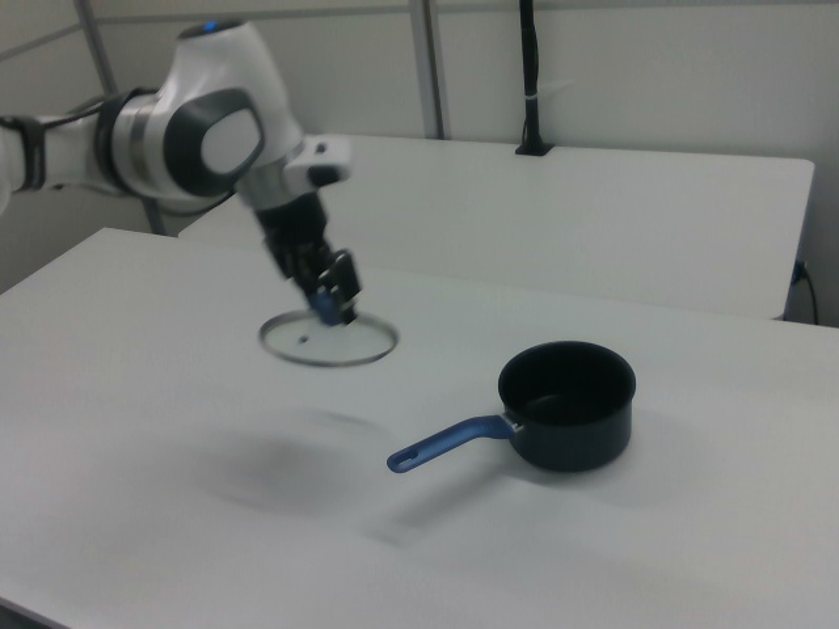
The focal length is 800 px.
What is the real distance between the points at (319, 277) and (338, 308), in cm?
4.8
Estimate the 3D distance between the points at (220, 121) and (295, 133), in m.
0.118
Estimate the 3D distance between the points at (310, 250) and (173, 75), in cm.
23.7
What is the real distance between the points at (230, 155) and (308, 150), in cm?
11.7
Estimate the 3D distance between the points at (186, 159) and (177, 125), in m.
0.030
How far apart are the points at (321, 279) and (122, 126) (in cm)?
27.1
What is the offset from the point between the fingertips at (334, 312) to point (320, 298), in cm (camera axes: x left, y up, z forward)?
2.0, 1.8, 1.8
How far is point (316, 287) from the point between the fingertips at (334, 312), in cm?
4.0
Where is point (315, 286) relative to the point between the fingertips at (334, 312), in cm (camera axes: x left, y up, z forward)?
2.5, 3.2, 0.7
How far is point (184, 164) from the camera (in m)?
0.709
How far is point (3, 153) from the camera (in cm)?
57.1
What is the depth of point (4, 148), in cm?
57.5
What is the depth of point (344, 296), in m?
0.895
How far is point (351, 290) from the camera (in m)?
0.902
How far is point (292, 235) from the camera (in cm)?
86.1
